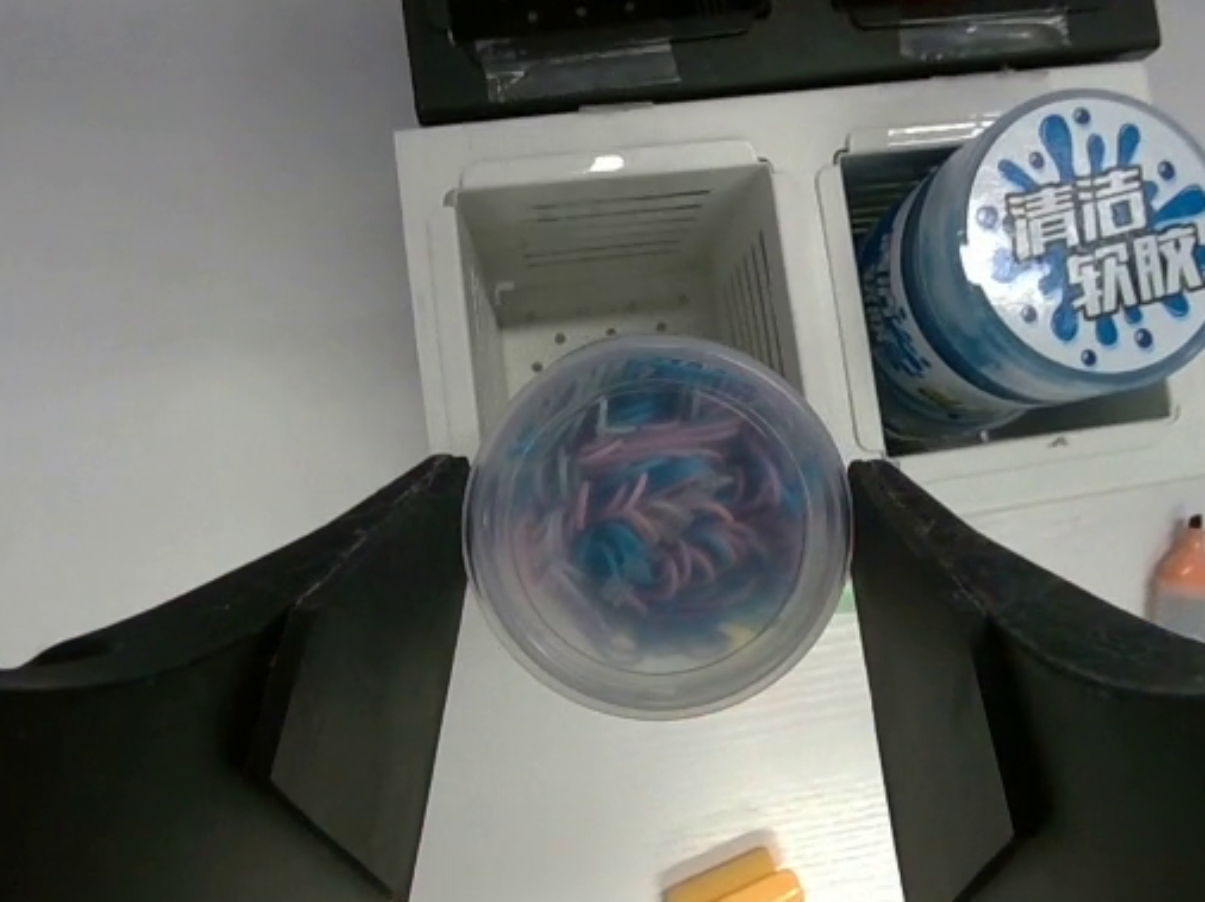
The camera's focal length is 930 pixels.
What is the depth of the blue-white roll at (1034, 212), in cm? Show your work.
Actual size ≈ 6.0 cm
Edge pixels: (1011, 112), (1079, 397)
Apparent size = √((1079 - 1011)² + (397 - 112)²) = 293 px
Depth = focal length × actual size / apparent size = 930 × 6.0 / 293 = 19.0 cm
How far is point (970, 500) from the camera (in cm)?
21.6
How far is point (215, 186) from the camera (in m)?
0.329
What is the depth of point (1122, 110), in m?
0.193
